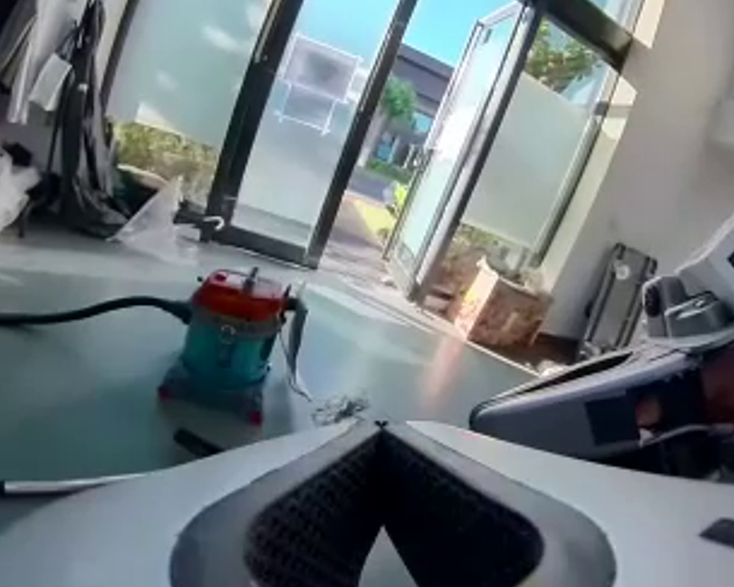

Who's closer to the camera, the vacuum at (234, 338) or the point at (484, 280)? the vacuum at (234, 338)
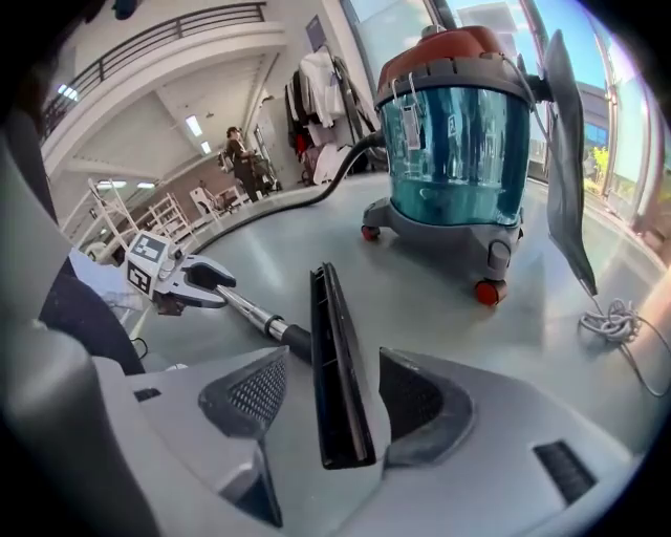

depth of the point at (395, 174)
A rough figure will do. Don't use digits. twenty-seven centimetres
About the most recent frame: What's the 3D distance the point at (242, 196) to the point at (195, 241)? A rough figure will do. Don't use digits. two hundred sixteen centimetres
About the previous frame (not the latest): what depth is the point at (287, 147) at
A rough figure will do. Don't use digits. two hundred twenty-six centimetres
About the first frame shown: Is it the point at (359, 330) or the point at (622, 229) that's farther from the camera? the point at (622, 229)
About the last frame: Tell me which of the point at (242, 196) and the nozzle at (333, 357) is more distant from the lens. the point at (242, 196)
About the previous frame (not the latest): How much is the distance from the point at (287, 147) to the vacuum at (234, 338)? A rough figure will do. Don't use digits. one hundred sixty-two centimetres
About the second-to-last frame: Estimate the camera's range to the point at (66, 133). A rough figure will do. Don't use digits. one hundred forty-eight centimetres
